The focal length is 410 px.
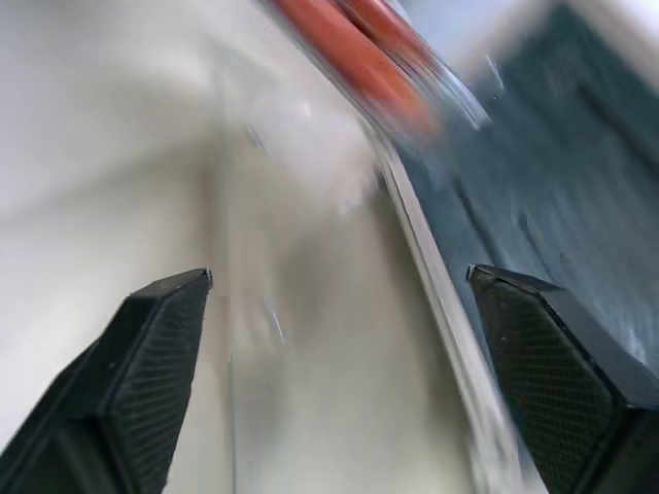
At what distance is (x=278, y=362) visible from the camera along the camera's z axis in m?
0.19

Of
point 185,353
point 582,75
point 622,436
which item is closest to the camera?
point 622,436

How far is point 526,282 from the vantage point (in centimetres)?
8.3

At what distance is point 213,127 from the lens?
28.3cm

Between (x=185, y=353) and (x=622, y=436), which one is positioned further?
(x=185, y=353)

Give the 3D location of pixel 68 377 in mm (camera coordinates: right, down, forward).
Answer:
(-39, 20, 61)

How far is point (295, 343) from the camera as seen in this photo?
20.8 centimetres

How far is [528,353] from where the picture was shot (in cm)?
7.6

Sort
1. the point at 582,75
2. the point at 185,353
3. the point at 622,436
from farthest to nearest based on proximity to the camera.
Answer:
the point at 582,75, the point at 185,353, the point at 622,436

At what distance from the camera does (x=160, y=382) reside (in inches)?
2.76

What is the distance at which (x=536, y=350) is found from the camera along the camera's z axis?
7.4 centimetres

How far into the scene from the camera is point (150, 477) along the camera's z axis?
2.61 inches

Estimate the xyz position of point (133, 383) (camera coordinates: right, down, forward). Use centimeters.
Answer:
(-2.9, 2.1, 6.2)

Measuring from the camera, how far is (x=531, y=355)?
0.07 metres

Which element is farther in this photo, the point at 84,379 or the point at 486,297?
the point at 486,297

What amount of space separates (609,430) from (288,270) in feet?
0.63

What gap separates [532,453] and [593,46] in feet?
0.76

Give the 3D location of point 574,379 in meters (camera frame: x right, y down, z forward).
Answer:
(0.040, 0.021, 0.064)

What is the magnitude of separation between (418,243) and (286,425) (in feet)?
0.43

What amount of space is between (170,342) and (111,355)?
0.041 feet

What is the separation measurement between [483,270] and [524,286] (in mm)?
21

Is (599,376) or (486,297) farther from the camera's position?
(486,297)
